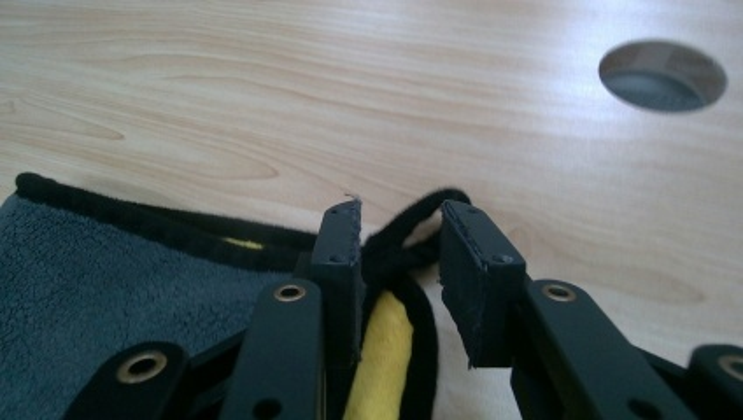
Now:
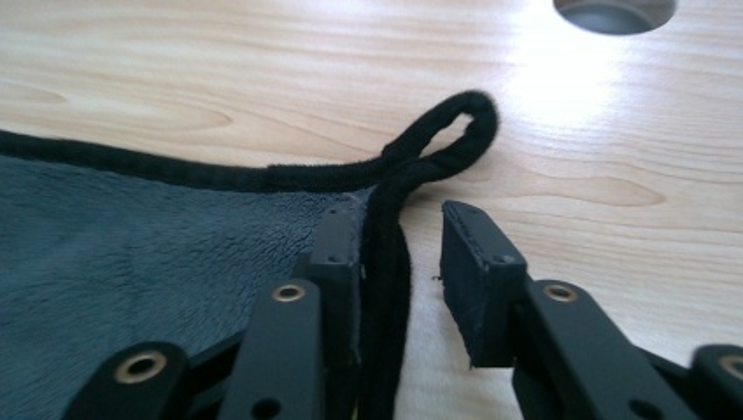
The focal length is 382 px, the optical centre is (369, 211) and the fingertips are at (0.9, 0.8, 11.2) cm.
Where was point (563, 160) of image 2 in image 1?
[601, 245]
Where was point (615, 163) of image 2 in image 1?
[655, 254]
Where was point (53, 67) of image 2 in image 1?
[113, 103]
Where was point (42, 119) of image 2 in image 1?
[102, 156]
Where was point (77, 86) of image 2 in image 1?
[135, 125]
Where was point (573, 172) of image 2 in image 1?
[611, 259]
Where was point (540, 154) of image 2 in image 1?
[578, 237]
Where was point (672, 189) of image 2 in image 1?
[713, 289]
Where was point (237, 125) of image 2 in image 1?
[283, 179]
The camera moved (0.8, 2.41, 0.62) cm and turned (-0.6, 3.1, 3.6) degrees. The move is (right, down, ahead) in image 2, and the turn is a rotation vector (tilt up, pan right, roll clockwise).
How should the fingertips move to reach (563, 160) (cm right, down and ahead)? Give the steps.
Same point in image 1: (601, 245)
Lens distortion: small
Corrected for the turn = (601, 245) rotated by (0.6, -3.1, -3.6) degrees = (575, 226)
Disparity in y = 226 - 160 = 66 px
Pixels from centre = 226 - 211 = 15 px
Depth = (focal length · move down - pixels from centre · move ahead) / disparity = (382 · 2.41 - 15 · 0.62) / 66 = (920.62 - 9.3) / 66 = 911.32 / 66 = 13.8 cm
Right of the camera = (x - centre x) · depth / focal length = (563 - 369) · 13.8 / 382 = 7.0 cm
Down from the camera = (y - centre y) · depth / focal length = (160 - 211) · 13.8 / 382 = -1.8 cm
Offset = (right, down, depth) - fingertips = (7.0, -1.8, 13.8) - (0.9, 0.8, 11.2) = (6.1, -2.6, 2.6) cm
Is that point where the fingertips would close? no
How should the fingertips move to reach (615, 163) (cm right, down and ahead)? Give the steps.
Same point in image 1: (655, 254)
Lens distortion: small
Corrected for the turn = (655, 254) rotated by (0.6, -3.1, -3.6) degrees = (626, 232)
Disparity in y = 232 - 163 = 69 px
Pixels from centre = 232 - 211 = 21 px
Depth = (focal length · move down - pixels from centre · move ahead) / disparity = (382 · 2.41 - 21 · 0.62) / 69 = (920.62 - 13.02) / 69 = 907.6 / 69 = 13.2 cm
Right of the camera = (x - centre x) · depth / focal length = (615 - 369) · 13.2 / 382 = 8.5 cm
Down from the camera = (y - centre y) · depth / focal length = (163 - 211) · 13.2 / 382 = -1.7 cm
Offset = (right, down, depth) - fingertips = (8.5, -1.7, 13.2) - (0.9, 0.8, 11.2) = (7.6, -2.5, 2.0) cm
Is that point where the fingertips would close? no
